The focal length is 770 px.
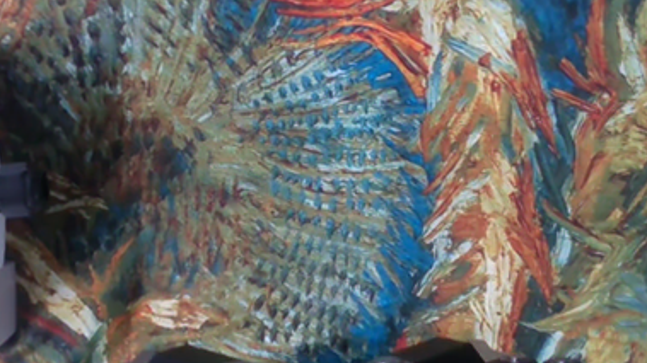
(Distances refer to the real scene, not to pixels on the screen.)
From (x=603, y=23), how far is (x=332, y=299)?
21.6 cm

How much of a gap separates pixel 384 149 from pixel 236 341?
0.441ft

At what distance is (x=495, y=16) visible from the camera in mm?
425

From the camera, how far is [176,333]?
17.01 inches

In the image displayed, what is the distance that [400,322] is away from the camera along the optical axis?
1.430ft

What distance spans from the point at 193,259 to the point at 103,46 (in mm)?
129

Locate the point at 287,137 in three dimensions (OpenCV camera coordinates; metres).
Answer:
(-0.020, -0.025, 0.430)

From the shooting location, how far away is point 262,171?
0.43 metres

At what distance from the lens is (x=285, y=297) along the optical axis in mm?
434

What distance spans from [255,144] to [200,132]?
0.102ft

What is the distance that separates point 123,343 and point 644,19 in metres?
0.34

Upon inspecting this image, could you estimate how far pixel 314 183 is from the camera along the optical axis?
431 mm

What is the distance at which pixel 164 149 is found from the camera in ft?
1.41

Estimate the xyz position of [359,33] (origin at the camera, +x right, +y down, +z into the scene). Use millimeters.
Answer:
(20, -83, 426)

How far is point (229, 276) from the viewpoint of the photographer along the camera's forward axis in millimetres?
435

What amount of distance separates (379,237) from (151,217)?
0.418 ft

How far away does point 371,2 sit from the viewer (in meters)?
0.42

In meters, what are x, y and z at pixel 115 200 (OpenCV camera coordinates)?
(-0.115, 0.010, 0.429)
